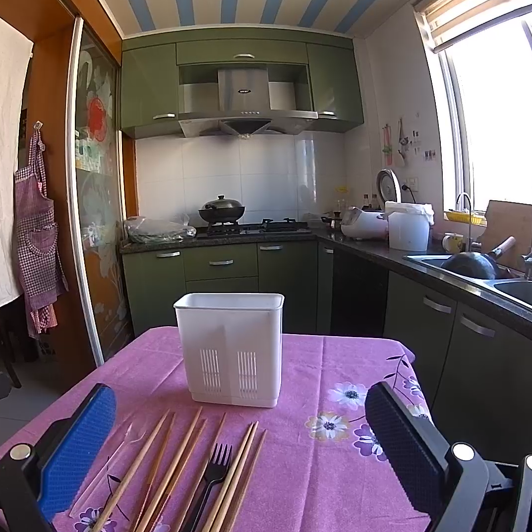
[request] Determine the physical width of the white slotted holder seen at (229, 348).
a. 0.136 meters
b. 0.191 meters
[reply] a
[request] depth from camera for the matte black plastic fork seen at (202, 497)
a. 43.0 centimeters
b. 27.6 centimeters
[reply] b
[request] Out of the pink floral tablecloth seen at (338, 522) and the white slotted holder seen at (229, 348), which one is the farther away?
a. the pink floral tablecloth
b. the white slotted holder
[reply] b
